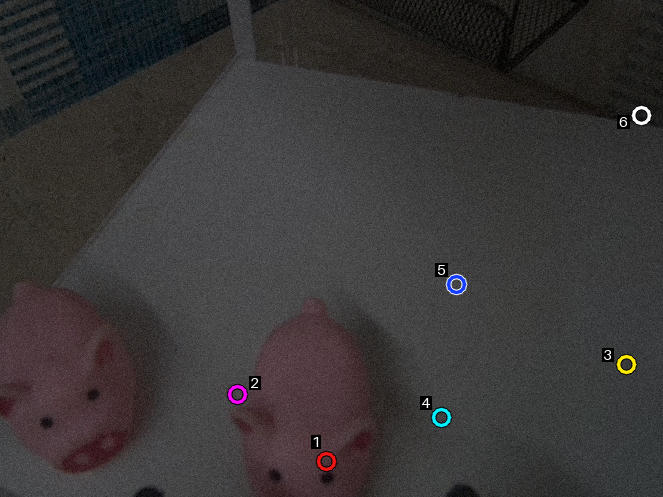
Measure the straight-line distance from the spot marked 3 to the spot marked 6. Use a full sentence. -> A straight line from the spot marked 3 to the spot marked 6 would be 413 mm long.
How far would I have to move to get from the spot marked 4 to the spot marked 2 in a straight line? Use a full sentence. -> Measured point to point, the spot marked 4 and the spot marked 2 are 56 mm apart.
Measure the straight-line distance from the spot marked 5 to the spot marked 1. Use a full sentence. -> Between the spot marked 5 and the spot marked 1, the distance is 76 mm.
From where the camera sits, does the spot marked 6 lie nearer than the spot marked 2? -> No.
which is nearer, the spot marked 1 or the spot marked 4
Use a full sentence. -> Comparing the spot marked 1 with the spot marked 4, the nearer to the camera is the spot marked 1.
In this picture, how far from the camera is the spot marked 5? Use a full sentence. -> Looking through the camera, the spot marked 5 is about 170 mm away.
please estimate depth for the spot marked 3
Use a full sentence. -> Looking through the camera, the spot marked 3 is about 152 mm away.
